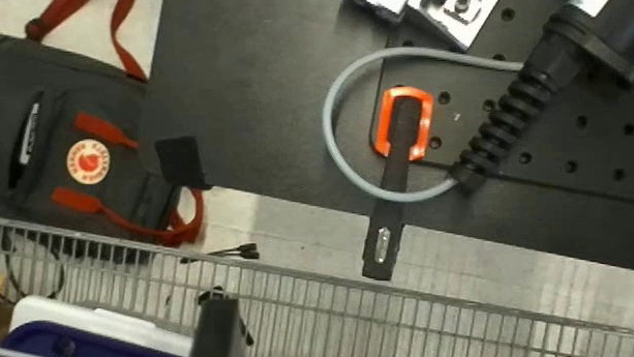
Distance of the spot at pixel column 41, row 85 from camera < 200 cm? Yes
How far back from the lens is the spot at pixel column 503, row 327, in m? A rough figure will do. 1.15 m
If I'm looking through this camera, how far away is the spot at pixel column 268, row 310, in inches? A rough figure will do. 48 in
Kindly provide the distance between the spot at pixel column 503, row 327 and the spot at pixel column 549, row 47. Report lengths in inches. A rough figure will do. 32 in
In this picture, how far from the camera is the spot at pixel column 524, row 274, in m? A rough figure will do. 1.17 m
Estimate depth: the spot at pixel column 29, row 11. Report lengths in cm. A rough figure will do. 133 cm
